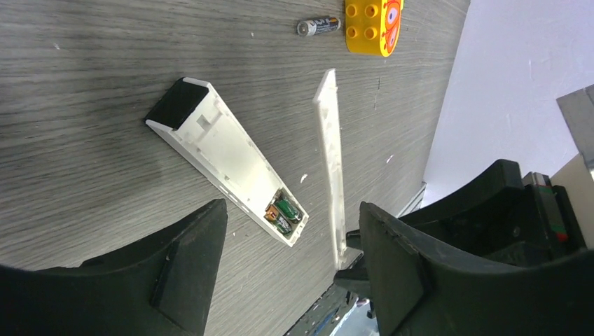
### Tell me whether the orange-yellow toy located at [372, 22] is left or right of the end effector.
right

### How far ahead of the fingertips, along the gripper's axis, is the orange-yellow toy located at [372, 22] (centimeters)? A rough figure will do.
15 centimeters

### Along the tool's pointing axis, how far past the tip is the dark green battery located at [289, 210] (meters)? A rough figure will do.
0.04 meters

